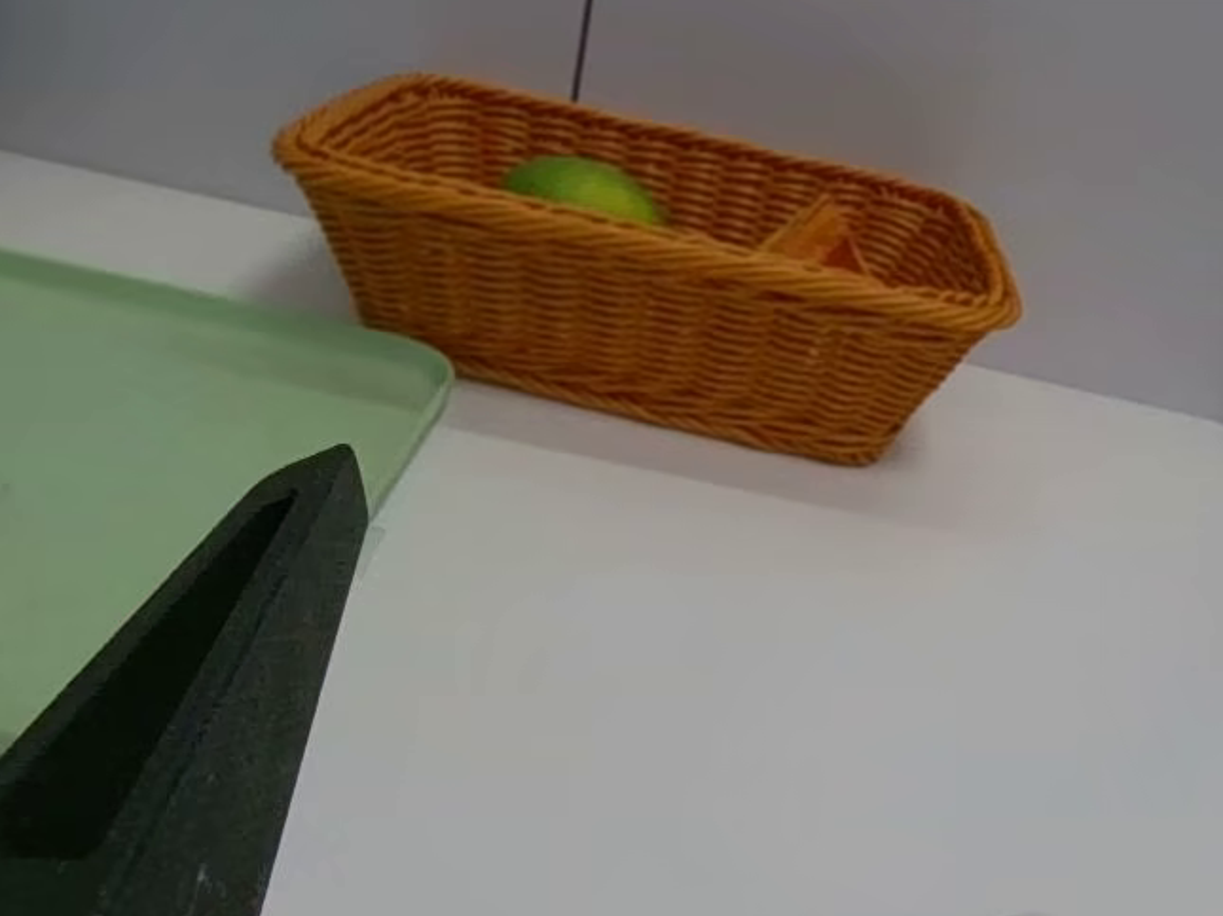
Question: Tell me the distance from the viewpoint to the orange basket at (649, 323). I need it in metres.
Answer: I'd estimate 0.479 m.

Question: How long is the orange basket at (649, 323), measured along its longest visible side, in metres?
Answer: Maybe 0.254 m.

